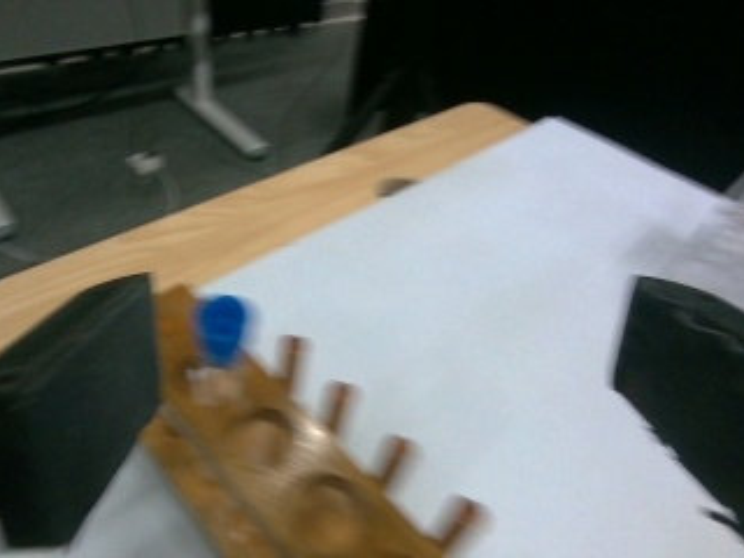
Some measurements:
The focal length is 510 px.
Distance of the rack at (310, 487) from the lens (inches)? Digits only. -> 5.9
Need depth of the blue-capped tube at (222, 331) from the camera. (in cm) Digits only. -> 14.4
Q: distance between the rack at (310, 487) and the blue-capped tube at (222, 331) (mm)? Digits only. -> 54
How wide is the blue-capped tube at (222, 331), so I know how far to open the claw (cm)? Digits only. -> 1.3
